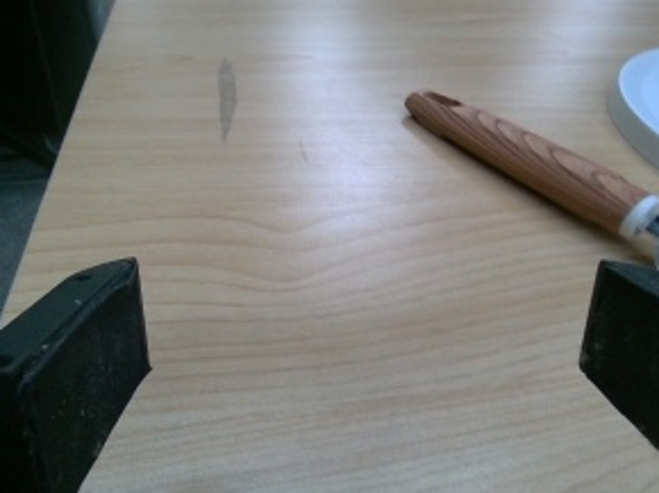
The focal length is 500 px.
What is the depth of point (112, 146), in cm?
21.7
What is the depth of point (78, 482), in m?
0.071
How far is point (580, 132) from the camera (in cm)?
24.8
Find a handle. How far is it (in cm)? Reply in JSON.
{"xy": [569, 178], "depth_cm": 19.1}
